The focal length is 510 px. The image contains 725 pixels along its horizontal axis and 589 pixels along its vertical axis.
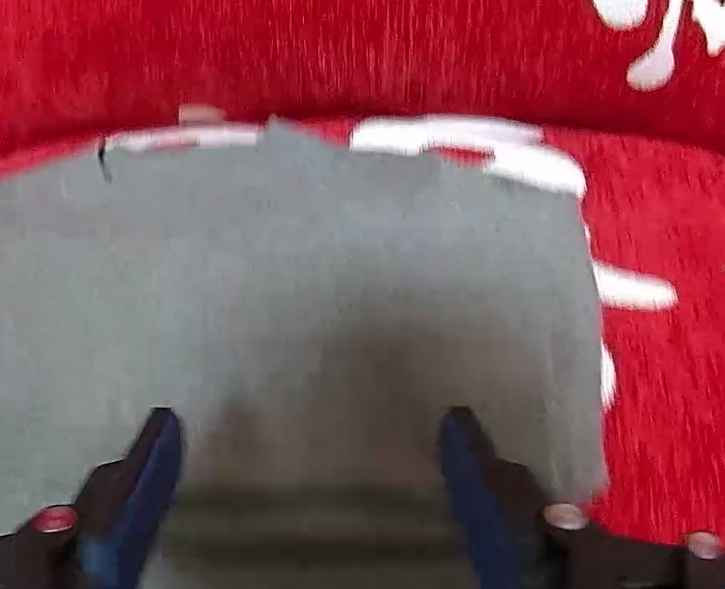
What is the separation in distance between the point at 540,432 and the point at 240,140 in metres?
0.27

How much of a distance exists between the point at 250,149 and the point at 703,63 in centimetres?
29.5

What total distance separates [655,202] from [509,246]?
122 mm

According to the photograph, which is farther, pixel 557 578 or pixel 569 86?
pixel 569 86

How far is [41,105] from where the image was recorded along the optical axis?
12.70 inches

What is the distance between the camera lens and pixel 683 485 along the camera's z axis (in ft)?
0.49

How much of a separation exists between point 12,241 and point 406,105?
26.1 cm

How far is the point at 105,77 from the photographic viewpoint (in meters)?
0.30

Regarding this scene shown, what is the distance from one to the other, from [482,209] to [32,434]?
0.22 meters

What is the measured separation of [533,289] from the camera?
203mm

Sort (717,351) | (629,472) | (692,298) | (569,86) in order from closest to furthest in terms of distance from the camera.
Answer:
(629,472) → (717,351) → (692,298) → (569,86)

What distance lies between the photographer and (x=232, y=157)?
11.78 inches

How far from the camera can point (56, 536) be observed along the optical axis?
0.215 feet

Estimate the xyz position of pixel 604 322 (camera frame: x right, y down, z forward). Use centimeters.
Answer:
(10.5, 1.2, 20.3)

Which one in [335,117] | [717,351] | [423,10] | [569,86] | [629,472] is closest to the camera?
[629,472]

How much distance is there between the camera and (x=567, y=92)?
11.21 inches

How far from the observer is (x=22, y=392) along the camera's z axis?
177mm

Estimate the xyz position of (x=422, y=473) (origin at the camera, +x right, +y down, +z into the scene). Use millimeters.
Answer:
(20, 56, 154)

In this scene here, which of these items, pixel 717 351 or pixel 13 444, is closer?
pixel 13 444

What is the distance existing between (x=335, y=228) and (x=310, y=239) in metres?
0.01

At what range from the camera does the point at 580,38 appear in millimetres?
251

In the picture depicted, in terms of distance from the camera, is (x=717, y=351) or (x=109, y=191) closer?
(x=717, y=351)

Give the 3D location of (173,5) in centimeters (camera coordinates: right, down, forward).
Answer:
(-11.1, -17.7, 26.0)
